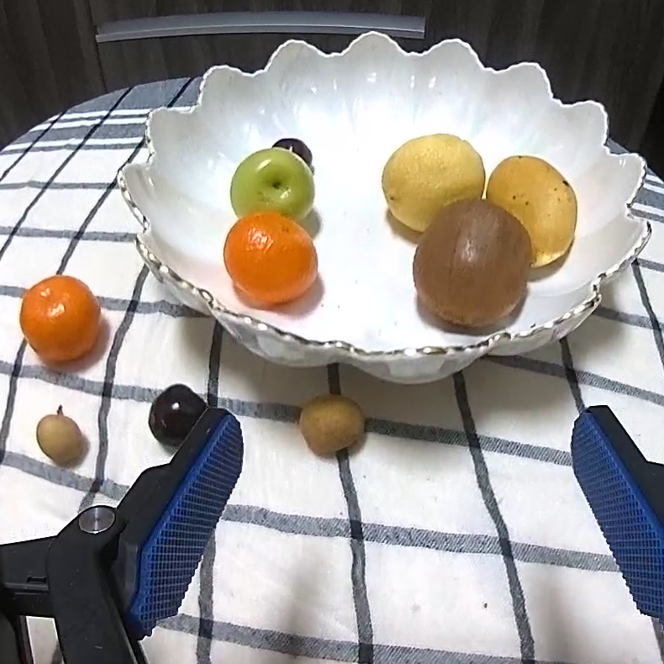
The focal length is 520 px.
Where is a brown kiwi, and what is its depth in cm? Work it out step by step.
Position in the image: (475, 254)
Edges: (445, 321), (501, 208)
Apparent size = √((501 − 445)² + (321 − 208)²) = 126 px
True size ≈ 6.0 cm
Depth = focal length × true size / apparent size = 520 × 6.0 / 126 = 24.8 cm
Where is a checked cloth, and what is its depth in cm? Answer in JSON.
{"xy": [414, 607], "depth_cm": 17.0}
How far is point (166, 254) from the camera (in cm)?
22.6
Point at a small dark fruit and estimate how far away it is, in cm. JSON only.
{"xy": [176, 409], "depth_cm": 20.1}
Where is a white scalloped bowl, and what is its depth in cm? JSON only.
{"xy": [358, 102], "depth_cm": 36.9}
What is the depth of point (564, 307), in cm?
23.2
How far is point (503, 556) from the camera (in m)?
0.19
